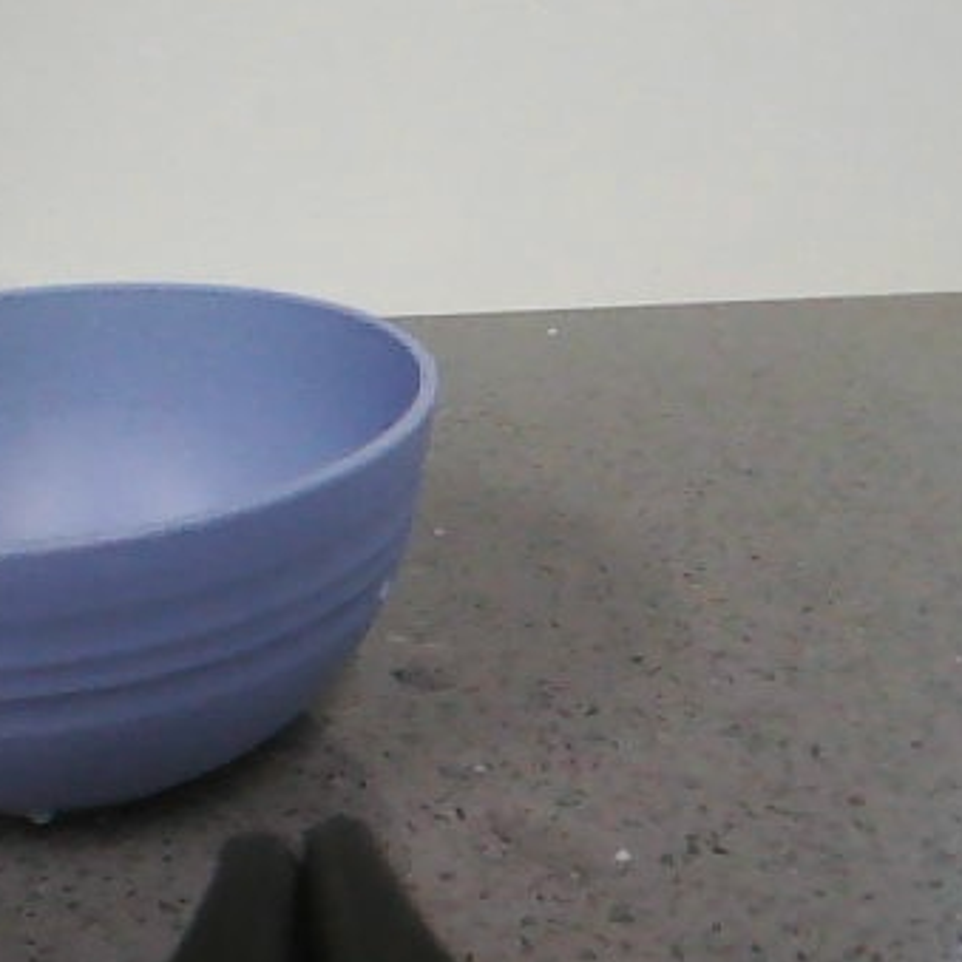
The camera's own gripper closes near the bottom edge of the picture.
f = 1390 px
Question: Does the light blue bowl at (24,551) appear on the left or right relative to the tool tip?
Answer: For the light blue bowl at (24,551), it's left.

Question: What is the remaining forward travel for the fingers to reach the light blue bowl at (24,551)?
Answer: The light blue bowl at (24,551): 81 mm.

